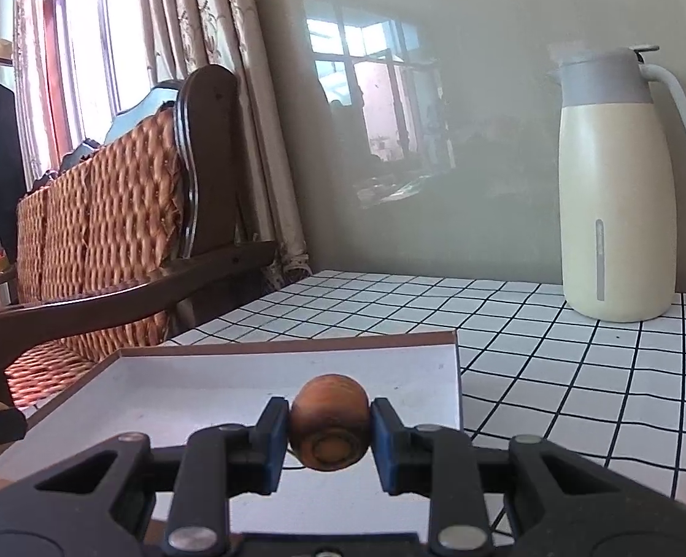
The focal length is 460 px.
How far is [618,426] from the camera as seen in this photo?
25.9 cm

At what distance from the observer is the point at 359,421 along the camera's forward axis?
120mm

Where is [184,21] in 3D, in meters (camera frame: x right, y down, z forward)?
(-0.312, -0.518, 0.777)

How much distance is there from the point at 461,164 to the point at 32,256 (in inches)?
63.56

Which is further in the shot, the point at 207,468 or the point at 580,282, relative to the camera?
the point at 580,282

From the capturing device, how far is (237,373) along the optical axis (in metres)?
0.399

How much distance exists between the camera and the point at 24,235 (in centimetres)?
158.2

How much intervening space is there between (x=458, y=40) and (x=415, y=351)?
1.482 ft

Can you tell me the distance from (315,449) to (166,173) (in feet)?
2.403

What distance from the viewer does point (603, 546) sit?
0.049 meters

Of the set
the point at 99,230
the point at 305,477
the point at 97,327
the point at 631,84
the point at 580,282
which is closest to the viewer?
the point at 305,477

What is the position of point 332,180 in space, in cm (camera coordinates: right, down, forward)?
(-1.7, -16.9, 77.8)

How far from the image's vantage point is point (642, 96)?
0.347m

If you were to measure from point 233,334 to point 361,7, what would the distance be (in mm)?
533

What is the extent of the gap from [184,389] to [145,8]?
0.871m

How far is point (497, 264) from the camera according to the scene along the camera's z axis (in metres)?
0.622

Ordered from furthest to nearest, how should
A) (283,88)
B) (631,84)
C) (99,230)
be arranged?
(99,230), (283,88), (631,84)

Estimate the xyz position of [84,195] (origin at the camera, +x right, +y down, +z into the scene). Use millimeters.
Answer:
(-678, -228, 1064)

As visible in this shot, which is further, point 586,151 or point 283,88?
point 283,88

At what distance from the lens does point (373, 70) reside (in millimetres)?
662

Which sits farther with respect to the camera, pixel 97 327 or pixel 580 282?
pixel 97 327

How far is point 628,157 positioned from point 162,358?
485mm

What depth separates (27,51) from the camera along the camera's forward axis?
152.7 cm
